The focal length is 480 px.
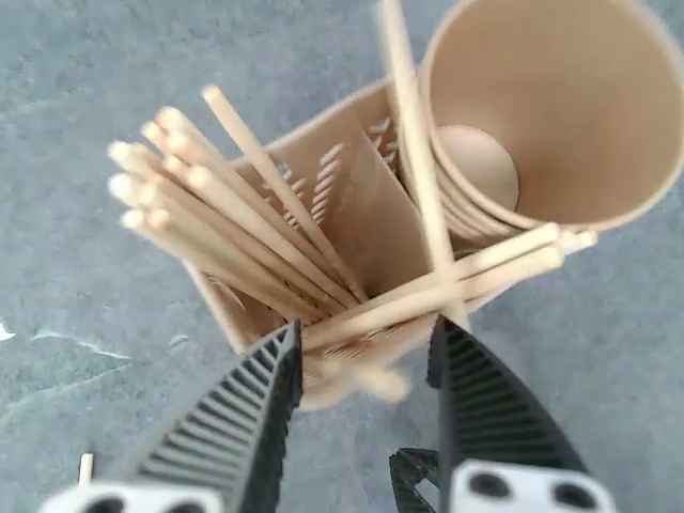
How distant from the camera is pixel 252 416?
9.3 cm

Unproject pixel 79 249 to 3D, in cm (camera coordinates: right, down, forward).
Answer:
(-15.7, -0.5, 29.3)

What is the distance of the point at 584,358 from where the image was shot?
31.1 centimetres

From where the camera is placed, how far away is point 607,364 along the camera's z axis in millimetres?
312

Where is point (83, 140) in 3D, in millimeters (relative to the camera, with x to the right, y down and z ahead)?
(-163, -75, 308)

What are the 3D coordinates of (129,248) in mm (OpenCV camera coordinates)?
(-129, -6, 296)

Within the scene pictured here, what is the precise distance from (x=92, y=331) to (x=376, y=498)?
0.19m

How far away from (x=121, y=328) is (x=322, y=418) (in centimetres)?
13.0

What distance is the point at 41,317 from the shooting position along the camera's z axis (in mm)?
282

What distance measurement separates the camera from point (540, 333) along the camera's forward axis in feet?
1.02

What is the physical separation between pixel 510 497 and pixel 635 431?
29.2cm

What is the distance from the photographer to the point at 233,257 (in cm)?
14.1

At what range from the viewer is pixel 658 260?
1.093 feet

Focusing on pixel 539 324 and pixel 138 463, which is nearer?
pixel 138 463

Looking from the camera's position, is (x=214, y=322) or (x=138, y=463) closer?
(x=138, y=463)

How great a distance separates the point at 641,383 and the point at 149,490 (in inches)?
12.99

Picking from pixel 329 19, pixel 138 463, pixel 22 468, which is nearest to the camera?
pixel 138 463

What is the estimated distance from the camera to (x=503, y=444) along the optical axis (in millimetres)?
84

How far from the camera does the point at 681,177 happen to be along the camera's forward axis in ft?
1.15

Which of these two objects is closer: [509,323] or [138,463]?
[138,463]

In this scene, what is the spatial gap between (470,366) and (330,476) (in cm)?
20.4

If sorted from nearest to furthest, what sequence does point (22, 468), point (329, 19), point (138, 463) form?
point (138, 463), point (22, 468), point (329, 19)

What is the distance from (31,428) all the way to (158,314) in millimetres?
90
